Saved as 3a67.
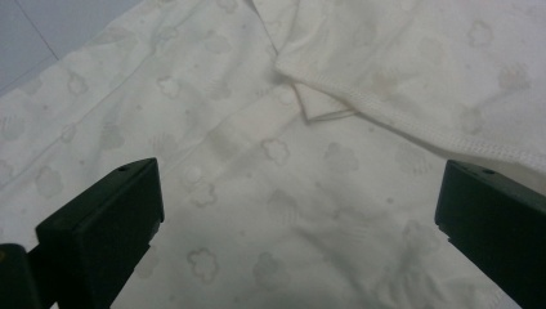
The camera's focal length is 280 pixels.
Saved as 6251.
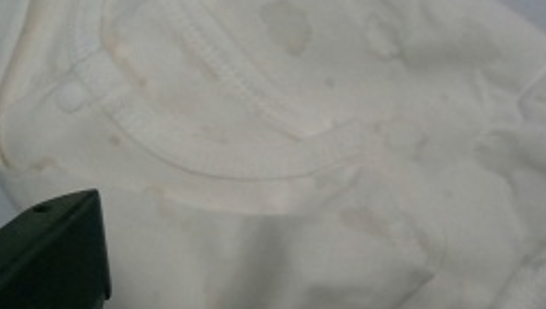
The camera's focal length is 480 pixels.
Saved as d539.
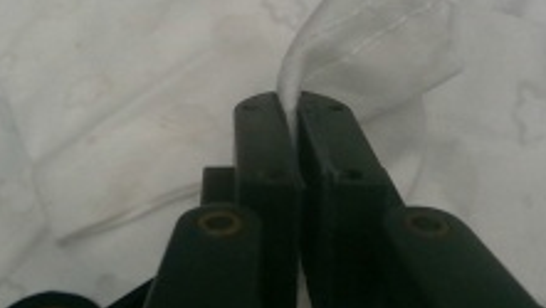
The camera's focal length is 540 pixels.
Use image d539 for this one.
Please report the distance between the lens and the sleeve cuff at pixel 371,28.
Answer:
about 112mm
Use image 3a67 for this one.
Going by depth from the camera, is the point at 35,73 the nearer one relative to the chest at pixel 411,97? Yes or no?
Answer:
no
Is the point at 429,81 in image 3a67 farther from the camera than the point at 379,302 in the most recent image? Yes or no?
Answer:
yes
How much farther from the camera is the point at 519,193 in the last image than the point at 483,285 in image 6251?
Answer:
33mm
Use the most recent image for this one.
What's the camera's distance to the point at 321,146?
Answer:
about 86mm
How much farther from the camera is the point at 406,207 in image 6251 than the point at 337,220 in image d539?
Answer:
72mm
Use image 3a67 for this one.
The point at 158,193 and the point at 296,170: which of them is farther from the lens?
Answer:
the point at 296,170
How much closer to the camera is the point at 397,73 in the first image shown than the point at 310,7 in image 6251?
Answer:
28mm
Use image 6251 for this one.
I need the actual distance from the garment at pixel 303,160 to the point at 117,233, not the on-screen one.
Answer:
about 63mm
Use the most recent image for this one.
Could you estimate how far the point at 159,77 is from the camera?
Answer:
about 175mm
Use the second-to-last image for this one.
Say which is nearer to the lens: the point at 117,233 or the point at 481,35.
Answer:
the point at 117,233
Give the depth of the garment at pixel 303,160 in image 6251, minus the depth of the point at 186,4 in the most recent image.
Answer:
-27mm
